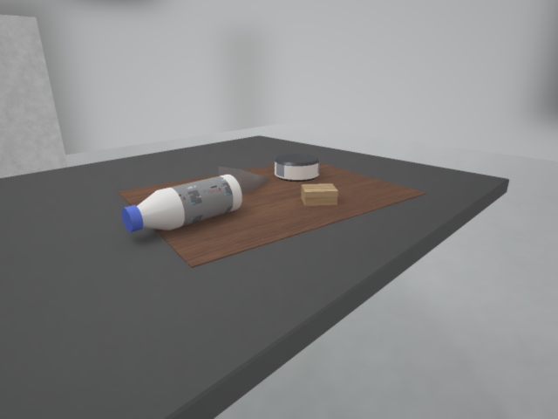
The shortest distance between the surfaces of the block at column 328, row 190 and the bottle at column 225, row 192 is 0.096 metres.
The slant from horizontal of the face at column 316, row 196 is 90°.
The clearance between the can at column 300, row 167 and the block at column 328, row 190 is 0.083 metres.
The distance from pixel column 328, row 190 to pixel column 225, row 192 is 0.156 metres.
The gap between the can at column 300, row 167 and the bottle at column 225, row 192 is 0.157 metres.
